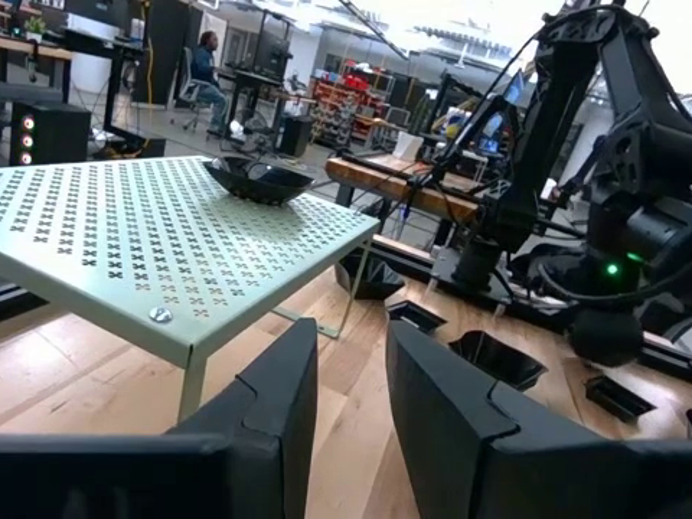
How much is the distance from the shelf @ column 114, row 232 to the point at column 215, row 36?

~4597 millimeters.

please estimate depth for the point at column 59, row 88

~2822 millimeters.

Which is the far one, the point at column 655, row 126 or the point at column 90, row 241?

The point at column 655, row 126.

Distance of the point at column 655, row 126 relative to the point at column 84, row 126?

~3125 millimeters.

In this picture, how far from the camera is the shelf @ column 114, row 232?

~250 millimeters.

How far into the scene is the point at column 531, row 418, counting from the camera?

~65 millimeters.

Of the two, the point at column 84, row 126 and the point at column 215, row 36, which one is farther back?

The point at column 215, row 36.

